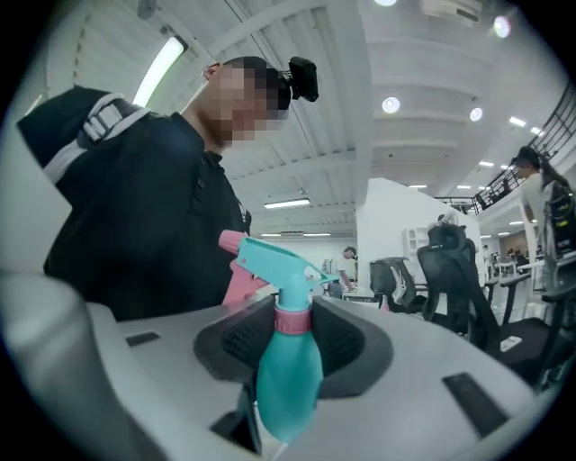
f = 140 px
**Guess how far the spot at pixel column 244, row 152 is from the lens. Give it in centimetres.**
Close to 215.5 centimetres.

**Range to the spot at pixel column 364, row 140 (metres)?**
It's 1.491 metres away.

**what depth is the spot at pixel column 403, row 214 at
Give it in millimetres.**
3017 millimetres from the camera.

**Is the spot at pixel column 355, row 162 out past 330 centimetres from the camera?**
no

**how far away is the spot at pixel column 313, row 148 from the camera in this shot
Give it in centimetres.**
Somewhere near 202.5 centimetres.

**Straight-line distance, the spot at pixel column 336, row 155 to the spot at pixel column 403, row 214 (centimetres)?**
Roughly 258.8 centimetres in a straight line.

